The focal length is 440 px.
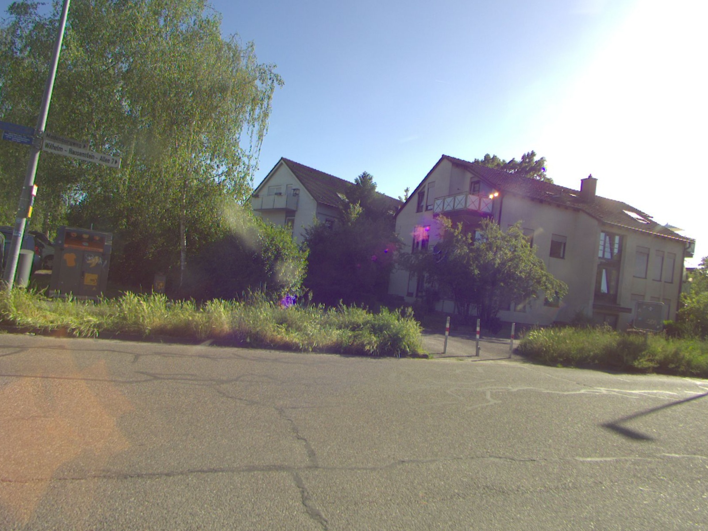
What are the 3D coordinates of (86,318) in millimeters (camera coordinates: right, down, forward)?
(-5238, 998, 8348)

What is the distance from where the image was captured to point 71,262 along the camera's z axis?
34.5 feet

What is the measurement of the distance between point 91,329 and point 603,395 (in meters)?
9.63

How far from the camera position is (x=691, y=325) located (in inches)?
1115

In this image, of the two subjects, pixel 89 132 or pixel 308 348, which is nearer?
pixel 308 348

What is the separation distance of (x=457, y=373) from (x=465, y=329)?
10295mm

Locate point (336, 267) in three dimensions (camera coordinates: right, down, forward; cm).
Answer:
(-83, 9, 2080)

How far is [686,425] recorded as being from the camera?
665 centimetres

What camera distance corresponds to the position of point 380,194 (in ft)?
114

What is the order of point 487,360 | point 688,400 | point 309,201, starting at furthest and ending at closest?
1. point 309,201
2. point 487,360
3. point 688,400

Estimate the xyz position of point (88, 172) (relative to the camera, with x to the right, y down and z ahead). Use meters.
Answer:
(-9.32, -3.14, 15.06)

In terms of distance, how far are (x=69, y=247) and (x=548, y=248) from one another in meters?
23.8

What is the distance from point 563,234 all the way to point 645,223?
23.2 feet

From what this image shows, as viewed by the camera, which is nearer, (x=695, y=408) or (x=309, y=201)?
(x=695, y=408)

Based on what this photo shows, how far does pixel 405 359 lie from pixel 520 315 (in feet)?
55.9

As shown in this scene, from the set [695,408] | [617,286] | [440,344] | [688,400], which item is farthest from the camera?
[617,286]

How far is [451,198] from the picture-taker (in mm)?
26951

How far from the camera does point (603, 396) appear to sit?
8323 millimetres

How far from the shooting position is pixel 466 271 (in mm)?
19644

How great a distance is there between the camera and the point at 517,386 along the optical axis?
8.33 metres

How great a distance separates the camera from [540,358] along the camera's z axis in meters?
12.7

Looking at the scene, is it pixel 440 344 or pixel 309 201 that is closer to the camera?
pixel 440 344

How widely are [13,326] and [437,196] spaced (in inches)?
947
